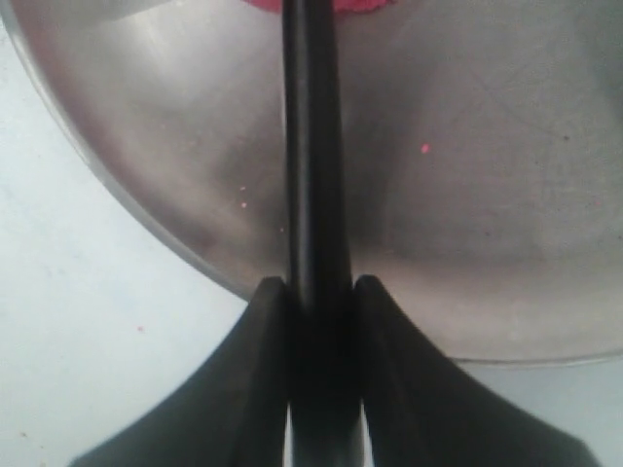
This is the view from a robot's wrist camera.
- I'm trying to tell which is farther from the camera, pixel (85,105) or the black knife near (313,164).
- Pixel (85,105) lies farther out.
- what is distance between the black knife near (313,164) and pixel (272,76)
Roughly is fine.
- Looks like 36 millimeters.
- Depth estimate for pixel (272,76), please. Roughly is fine.
- 132 millimeters from the camera.
- Depth estimate for pixel (136,18), please. Roughly is fine.
- It's about 130 millimeters away.
- Less than 270 millimeters between the lens and pixel (534,144)?
- Yes
- Not the pixel distance, the real one: how far is pixel (136,18) from pixel (439,160)? Roughly is fine.
- approx 90 millimeters
- Could you estimate how far pixel (439,160) is from the camera? Roughly is fine.
- It's about 132 millimeters away.
- Compute the norm of the vector from pixel (57,441) to pixel (85,105). Roughly is fine.
- That's roughly 114 millimeters.
